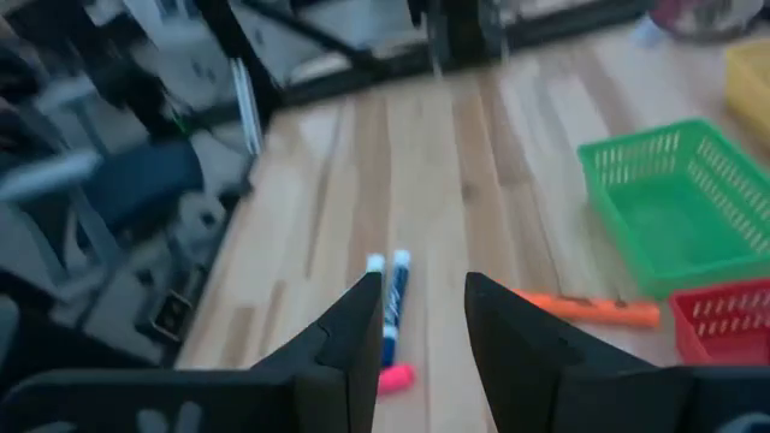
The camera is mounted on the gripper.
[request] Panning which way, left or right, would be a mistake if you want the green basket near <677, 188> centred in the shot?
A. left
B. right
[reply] A
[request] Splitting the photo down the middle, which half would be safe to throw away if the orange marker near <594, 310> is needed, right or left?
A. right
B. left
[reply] B
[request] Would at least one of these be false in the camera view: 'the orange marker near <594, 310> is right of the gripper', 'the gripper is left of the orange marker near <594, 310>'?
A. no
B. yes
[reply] A
